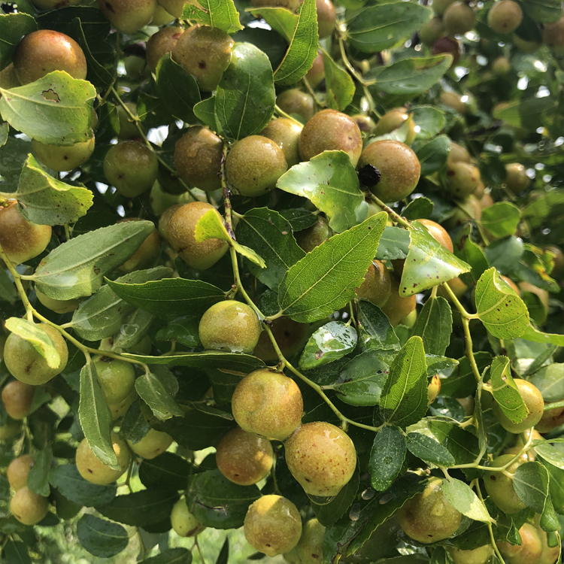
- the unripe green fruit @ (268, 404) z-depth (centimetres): 26.5
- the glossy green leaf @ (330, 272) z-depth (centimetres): 27.4
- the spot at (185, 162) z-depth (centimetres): 32.2
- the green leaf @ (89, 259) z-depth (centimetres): 29.5
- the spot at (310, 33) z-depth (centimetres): 31.8
